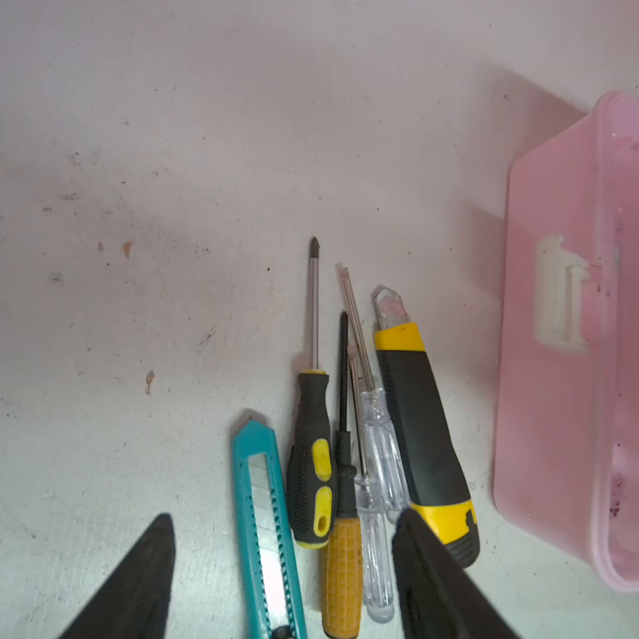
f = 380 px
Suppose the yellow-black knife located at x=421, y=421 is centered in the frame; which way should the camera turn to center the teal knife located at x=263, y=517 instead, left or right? left
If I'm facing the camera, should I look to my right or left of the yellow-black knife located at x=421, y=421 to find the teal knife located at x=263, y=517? right
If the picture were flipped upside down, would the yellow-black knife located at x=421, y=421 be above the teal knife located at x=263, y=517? no
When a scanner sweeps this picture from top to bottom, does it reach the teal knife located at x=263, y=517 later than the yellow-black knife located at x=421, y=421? yes
